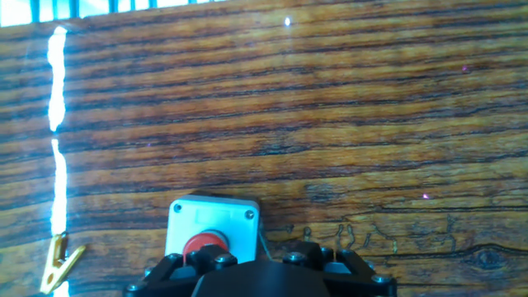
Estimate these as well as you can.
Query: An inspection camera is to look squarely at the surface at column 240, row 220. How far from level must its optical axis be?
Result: Around 89°.
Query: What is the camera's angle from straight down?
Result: Around 2°.
